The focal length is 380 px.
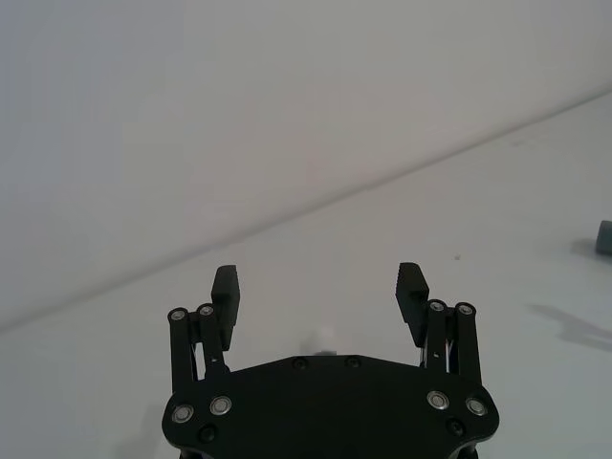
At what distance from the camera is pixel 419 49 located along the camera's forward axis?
1.580 ft

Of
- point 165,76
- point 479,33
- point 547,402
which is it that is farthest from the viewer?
point 479,33

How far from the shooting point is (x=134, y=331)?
0.391 metres

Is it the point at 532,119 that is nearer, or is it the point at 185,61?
the point at 185,61

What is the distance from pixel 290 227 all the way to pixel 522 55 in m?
0.439

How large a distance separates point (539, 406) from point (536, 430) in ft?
0.061

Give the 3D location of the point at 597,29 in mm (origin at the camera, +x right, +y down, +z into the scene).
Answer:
(470, -316, 607)

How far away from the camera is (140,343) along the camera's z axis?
376 mm

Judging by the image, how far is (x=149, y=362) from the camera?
1.164ft

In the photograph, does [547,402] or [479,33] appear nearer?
[547,402]

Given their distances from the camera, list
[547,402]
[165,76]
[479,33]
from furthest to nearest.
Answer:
[479,33]
[165,76]
[547,402]

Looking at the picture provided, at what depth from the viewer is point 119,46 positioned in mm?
336

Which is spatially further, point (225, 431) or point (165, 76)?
point (165, 76)

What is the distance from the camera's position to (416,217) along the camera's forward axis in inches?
18.56

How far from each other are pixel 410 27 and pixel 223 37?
23.7cm

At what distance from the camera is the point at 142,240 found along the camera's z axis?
427mm

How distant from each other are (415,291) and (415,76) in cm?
41.5

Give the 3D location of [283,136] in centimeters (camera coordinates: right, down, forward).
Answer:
(-2.8, -10.3, 44.3)

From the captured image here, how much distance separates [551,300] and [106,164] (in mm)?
436

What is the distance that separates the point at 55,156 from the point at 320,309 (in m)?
0.291

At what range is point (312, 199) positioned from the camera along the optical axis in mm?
504

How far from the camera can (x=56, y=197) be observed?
37.1cm

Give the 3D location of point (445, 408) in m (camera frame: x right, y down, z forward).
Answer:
(0.041, 0.055, 0.111)
